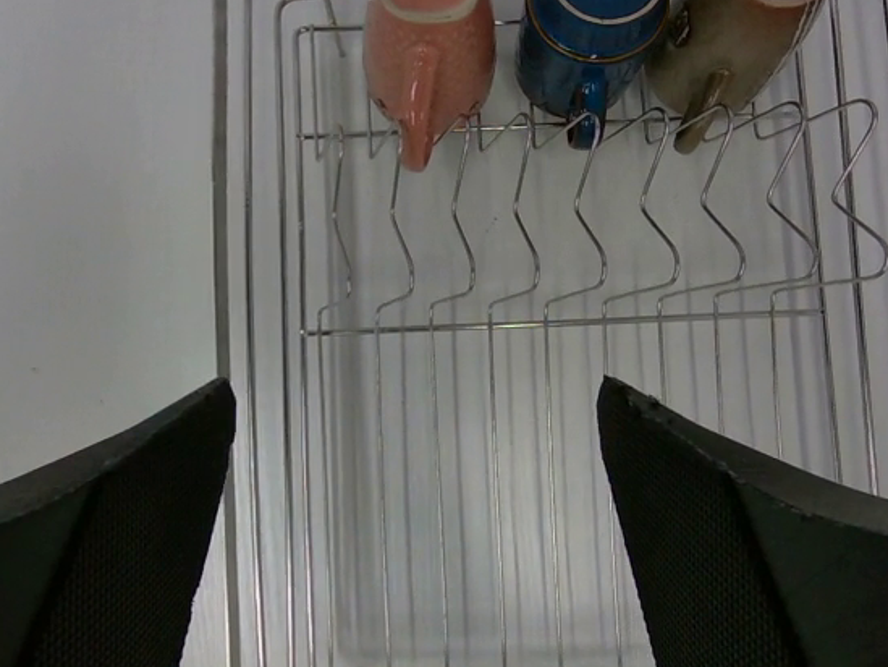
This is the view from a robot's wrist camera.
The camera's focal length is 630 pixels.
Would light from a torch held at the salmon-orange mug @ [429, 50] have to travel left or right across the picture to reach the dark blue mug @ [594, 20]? Right.
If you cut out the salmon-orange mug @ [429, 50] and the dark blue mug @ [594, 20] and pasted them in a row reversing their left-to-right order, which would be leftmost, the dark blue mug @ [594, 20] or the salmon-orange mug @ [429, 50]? The dark blue mug.
